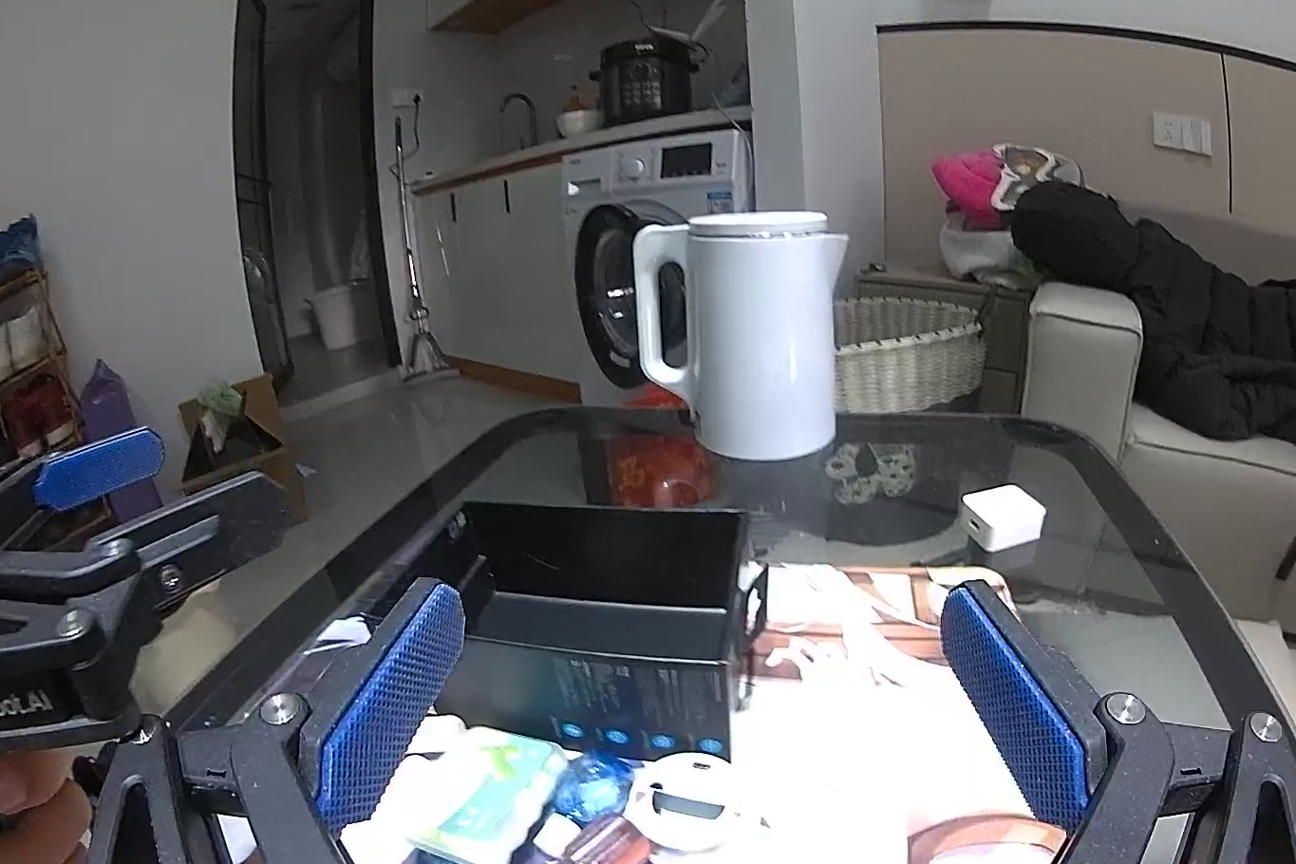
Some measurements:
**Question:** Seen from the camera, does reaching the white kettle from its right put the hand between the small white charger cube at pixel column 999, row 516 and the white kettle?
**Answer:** yes

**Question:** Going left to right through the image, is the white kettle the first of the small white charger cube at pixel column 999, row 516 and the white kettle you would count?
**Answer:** yes

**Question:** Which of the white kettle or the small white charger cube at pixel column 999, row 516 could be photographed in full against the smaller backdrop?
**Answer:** the small white charger cube

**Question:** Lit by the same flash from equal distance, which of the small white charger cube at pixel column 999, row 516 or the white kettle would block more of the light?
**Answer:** the white kettle

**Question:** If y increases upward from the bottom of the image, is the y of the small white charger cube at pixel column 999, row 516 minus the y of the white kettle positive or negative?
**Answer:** negative

